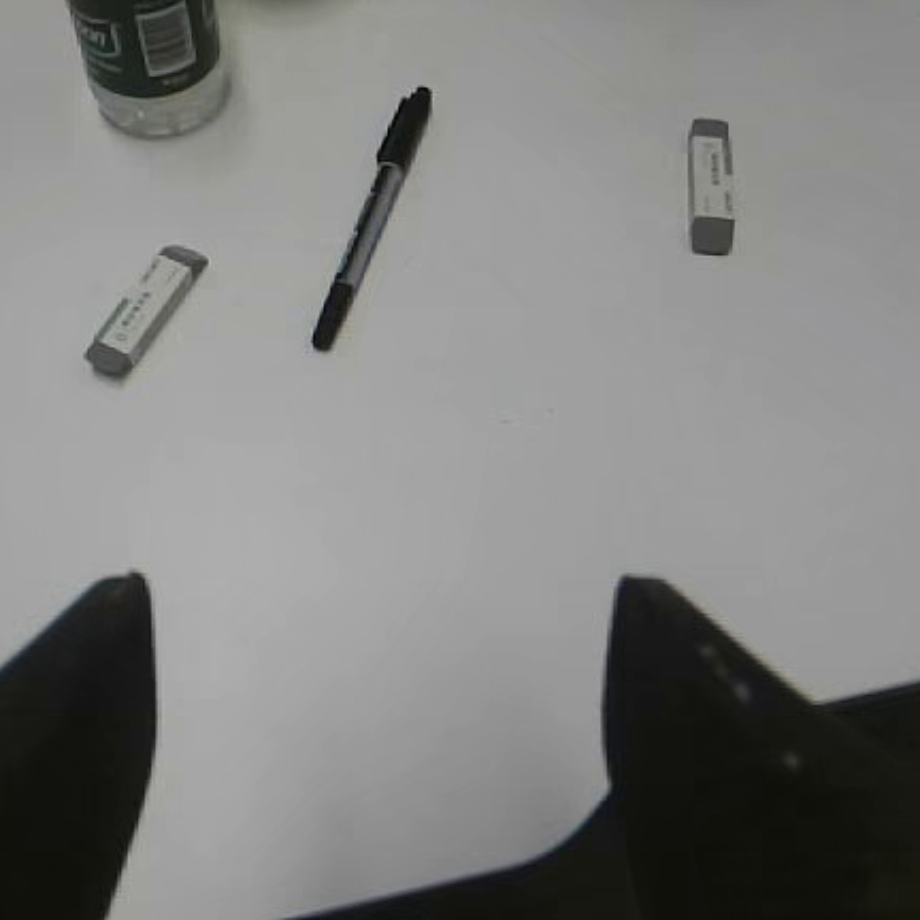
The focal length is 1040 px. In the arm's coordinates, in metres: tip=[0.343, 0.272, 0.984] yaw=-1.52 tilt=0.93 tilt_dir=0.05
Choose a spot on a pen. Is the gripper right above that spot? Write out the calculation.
Pen: pixel (412, 116)
Where the gripper would land: (355, 876)
Gap right in the picture ≈ 0.021 m
Gap up in the picture ≈ 0.293 m
Picture right, in the arm's axes = (cos(yaw), sin(yaw)) = (cos(-1.52), sin(-1.52)) = (0.051, -0.999)
Picture up, in the arm's axes = (-sin(yaw), cos(yaw)) = (0.999, 0.051)
Move = gap right × picture right + gap up × picture up = 0.021 × (0.051, -0.999) + 0.293 × (0.999, 0.051) = (0.294, -0.006) m
Target = tip + move = (0.343, 0.272) + (0.294, -0.006) = (0.637, 0.266) m
Distance to move = √(0.294² + (-0.006)²) = 0.294 m
Lined up (within 0.02 m)? 0.294 ≥ 0.02, so no
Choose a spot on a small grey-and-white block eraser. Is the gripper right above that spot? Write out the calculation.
Small grey-and-white block eraser: pixel (710, 137)
Where the gripper would land: (355, 876)
Gap right in the picture ≈ 0.145 m
Gap up in the picture ≈ 0.281 m
Picture right, in the arm's axes = (cos(yaw), sin(yaw)) = (cos(-1.52), sin(-1.52)) = (0.051, -0.999)
Picture up, in the arm's axes = (-sin(yaw), cos(yaw)) = (0.999, 0.051)
Move = gap right × picture right + gap up × picture up = 0.145 × (0.051, -0.999) + 0.281 × (0.999, 0.051) = (0.288, -0.131) m
Target = tip + move = (0.343, 0.272) + (0.288, -0.131) = (0.631, 0.141) m
Distance to move = √(0.288² + (-0.131)²) = 0.316 m
Lined up (within 0.02 m)? 0.316 ≥ 0.02, so no
